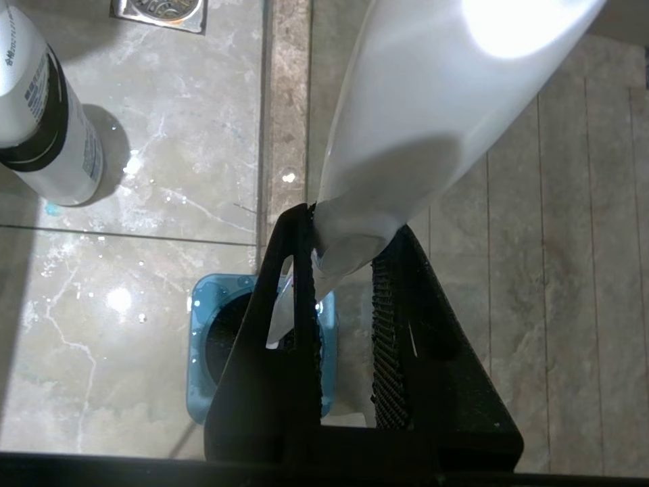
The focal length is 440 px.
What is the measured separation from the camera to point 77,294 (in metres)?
0.421

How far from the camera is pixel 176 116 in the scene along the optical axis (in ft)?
1.553

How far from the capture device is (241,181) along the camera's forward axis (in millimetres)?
487

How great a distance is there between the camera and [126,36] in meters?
0.467

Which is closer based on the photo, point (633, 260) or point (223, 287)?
point (223, 287)

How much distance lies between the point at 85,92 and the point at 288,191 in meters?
0.241

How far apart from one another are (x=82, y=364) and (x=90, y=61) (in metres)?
0.318

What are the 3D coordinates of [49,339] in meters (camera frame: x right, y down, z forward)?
(-0.270, 0.094, 0.409)

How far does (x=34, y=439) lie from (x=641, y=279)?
76.3 cm

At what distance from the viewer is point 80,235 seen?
428 mm

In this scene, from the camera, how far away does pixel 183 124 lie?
0.475m

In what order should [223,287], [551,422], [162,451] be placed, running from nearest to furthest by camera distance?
[223,287] → [162,451] → [551,422]

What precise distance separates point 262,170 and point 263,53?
149 millimetres

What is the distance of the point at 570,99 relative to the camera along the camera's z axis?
24.62 inches

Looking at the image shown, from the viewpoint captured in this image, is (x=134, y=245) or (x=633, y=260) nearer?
(x=134, y=245)

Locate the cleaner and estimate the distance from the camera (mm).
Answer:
[3,102], 228 mm

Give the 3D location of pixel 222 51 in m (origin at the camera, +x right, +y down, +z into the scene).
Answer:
(-0.120, -0.224, 0.502)

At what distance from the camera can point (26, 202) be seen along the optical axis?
1.363 feet
